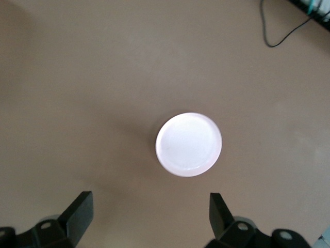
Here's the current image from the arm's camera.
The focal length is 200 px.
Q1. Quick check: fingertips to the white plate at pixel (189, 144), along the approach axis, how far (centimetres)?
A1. About 40.3 centimetres.

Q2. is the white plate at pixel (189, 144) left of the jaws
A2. nope

